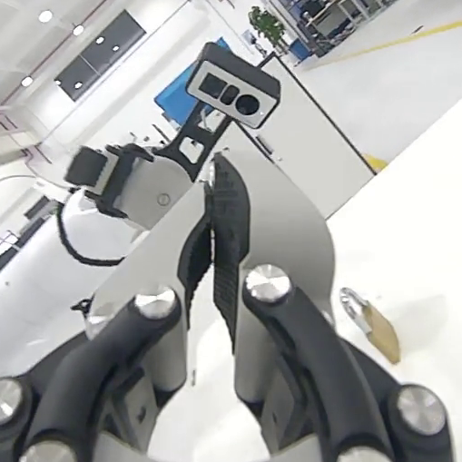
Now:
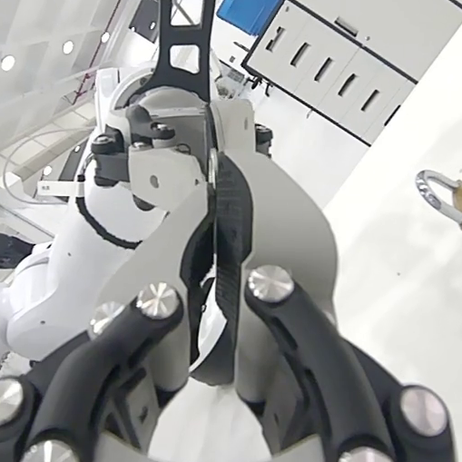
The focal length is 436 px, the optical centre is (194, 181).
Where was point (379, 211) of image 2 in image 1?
hidden
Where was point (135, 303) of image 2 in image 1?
on the gripper
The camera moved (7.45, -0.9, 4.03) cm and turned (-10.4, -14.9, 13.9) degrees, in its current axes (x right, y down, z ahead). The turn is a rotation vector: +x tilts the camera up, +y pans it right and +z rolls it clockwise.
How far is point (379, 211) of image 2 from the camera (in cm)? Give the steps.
Match in image 1: hidden, so can't triangulate
Depth ≈ 44.4 cm
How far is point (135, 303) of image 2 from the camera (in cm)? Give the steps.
Match in image 1: it moves with the camera, so can't triangulate
Depth ≈ 8.5 cm
